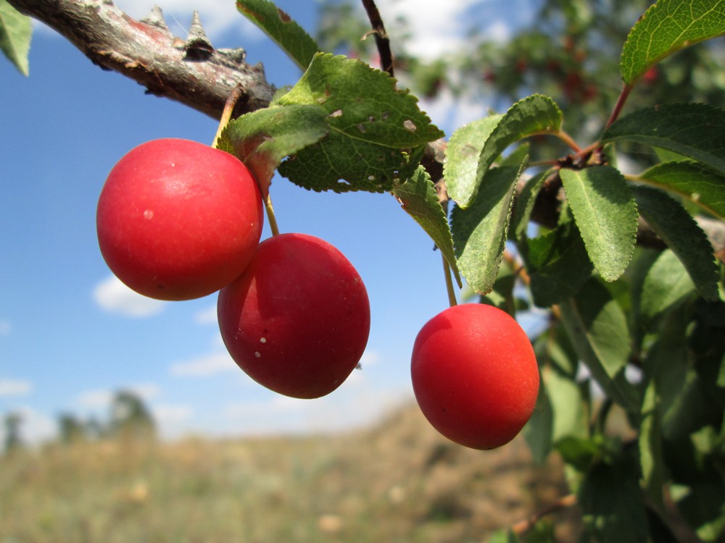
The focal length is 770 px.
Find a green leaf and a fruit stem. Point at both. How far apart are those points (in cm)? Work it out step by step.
Green leaf: at (357, 129), depth ≈ 11.6 cm
Fruit stem: at (228, 112), depth ≈ 12.5 cm
Gap across the image ≈ 2.1 cm
Depth gap = 12.5 - 11.6 = 0.9 cm
Distance = √(gap across the image² + depth gap²) = √(2.1² + 0.9²) = 2.3 cm
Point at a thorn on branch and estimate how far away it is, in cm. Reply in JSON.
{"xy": [197, 41], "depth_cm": 13.3}
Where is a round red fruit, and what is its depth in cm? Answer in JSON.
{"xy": [178, 219], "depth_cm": 10.8}
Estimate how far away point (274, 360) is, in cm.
11.6
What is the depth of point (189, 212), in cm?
10.8
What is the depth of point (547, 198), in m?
0.166
